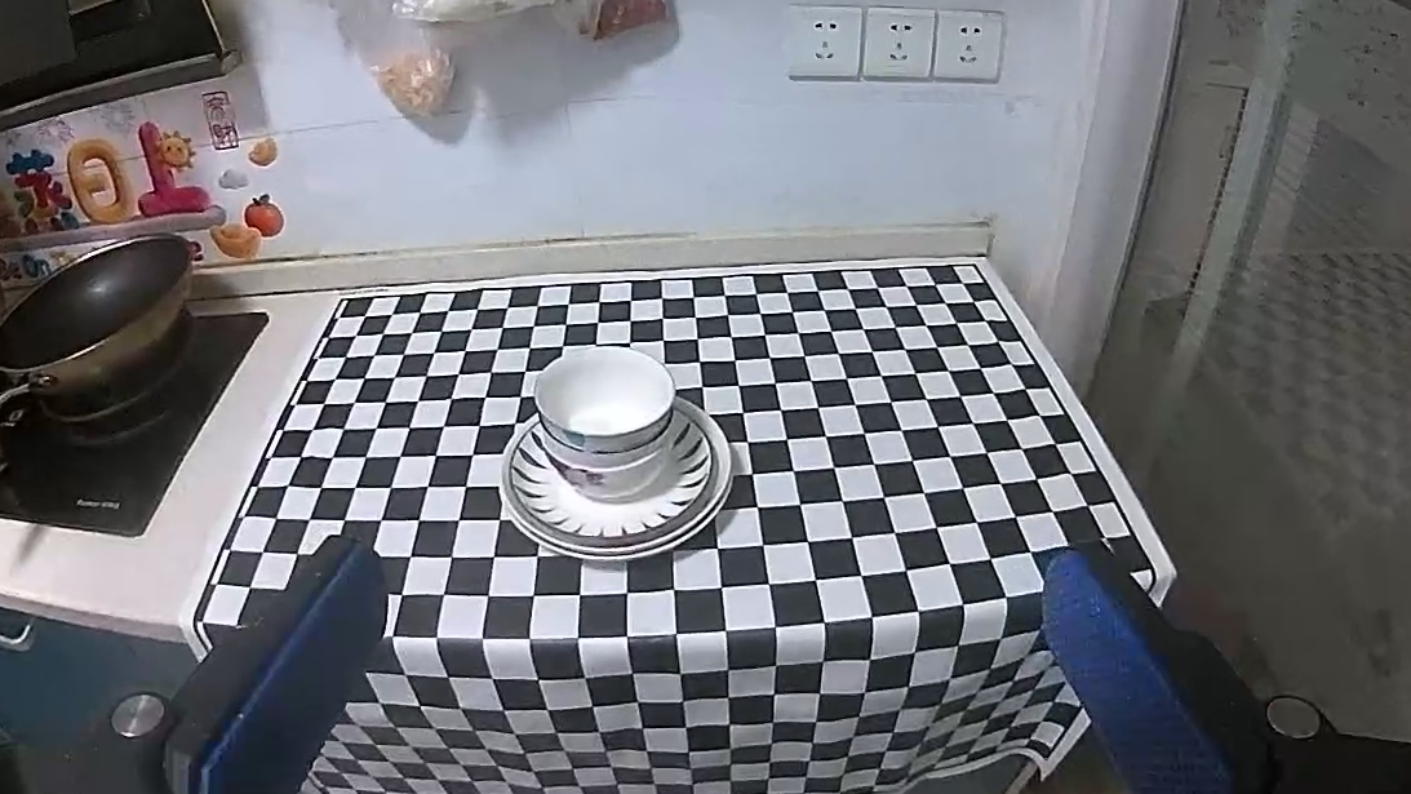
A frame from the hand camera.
Between the white bowl at column 599, row 398 and the black-and-white checkered cloth at column 843, row 637, which one has the shorter length in reality? white bowl
On screen, must the black cooktop at column 75, row 479 move down or up to reach the black-and-white checkered cloth at column 843, row 637? down
Toward the black cooktop at column 75, row 479: must the black-and-white checkered cloth at column 843, row 637 shift left or right in the frame? left
